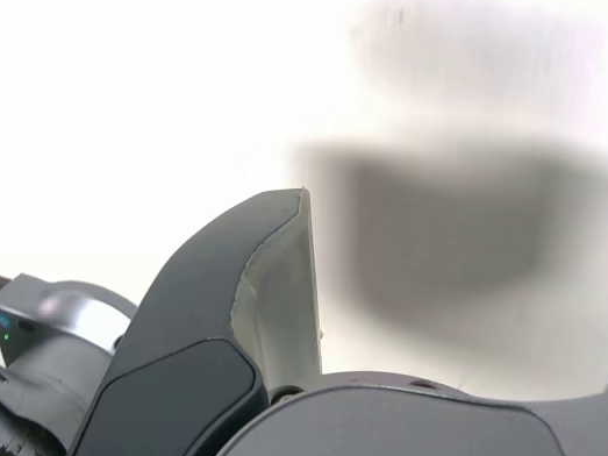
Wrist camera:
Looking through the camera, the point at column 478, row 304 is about 224 mm away.
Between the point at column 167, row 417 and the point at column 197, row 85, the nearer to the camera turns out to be the point at column 167, row 417.
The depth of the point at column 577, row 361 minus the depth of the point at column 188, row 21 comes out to 41 mm.
